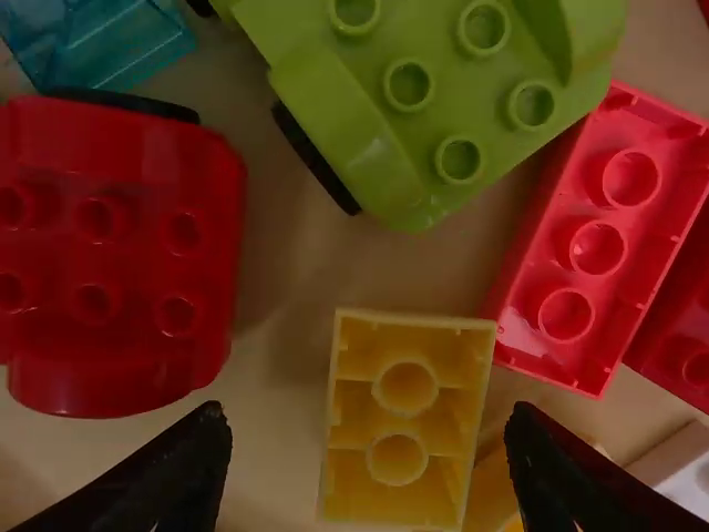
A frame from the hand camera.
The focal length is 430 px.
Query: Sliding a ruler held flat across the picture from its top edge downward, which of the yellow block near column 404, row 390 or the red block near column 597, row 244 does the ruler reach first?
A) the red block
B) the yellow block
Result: A
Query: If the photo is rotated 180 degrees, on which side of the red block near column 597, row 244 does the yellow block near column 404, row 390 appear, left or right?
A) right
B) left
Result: A
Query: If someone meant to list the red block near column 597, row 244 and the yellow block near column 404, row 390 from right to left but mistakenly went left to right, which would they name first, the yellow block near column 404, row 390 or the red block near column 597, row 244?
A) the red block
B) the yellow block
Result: B
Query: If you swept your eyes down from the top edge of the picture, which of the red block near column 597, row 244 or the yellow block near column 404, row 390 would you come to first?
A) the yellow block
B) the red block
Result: B
